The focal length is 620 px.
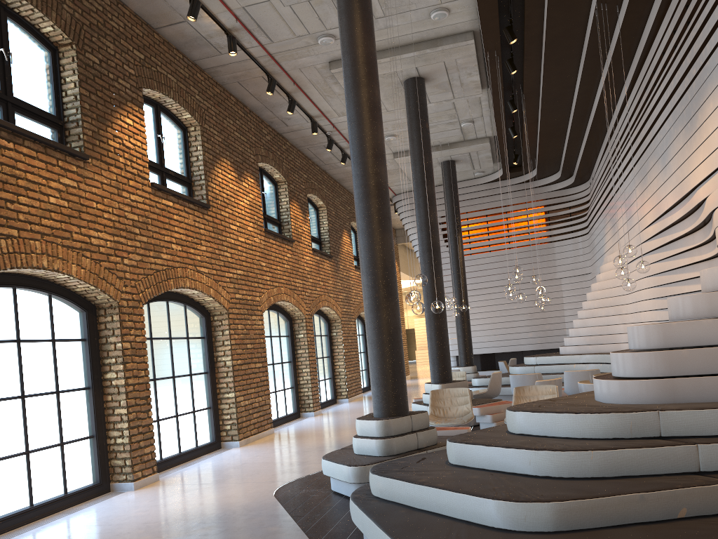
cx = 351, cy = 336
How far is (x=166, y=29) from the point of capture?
871 centimetres

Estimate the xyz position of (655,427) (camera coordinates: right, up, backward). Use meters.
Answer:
(1.86, -0.55, -3.79)

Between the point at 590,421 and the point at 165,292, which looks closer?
the point at 590,421

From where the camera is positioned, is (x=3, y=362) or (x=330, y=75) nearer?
(x=3, y=362)

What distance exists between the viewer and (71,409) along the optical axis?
6.94m

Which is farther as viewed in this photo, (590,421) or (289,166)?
(289,166)

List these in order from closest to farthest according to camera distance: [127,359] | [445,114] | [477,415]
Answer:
[127,359] → [477,415] → [445,114]

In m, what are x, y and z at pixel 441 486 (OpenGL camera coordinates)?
(0.56, -0.93, -3.86)

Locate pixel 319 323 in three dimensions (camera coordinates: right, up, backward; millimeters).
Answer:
(-834, 341, -15896)

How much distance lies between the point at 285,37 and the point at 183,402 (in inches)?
222

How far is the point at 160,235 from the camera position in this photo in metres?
8.34

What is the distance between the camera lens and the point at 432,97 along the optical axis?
11631 mm

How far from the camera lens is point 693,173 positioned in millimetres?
6795

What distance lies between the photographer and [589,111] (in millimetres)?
11985

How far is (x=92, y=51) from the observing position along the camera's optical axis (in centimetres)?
731

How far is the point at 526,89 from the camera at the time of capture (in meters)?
11.5

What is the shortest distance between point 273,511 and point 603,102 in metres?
9.40

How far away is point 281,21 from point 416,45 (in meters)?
2.24

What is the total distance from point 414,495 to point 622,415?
140 cm

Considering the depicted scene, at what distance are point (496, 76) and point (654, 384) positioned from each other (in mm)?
8368

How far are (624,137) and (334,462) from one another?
8386mm

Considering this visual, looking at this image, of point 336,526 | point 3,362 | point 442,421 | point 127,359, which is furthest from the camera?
point 442,421

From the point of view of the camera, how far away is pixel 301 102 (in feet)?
38.2
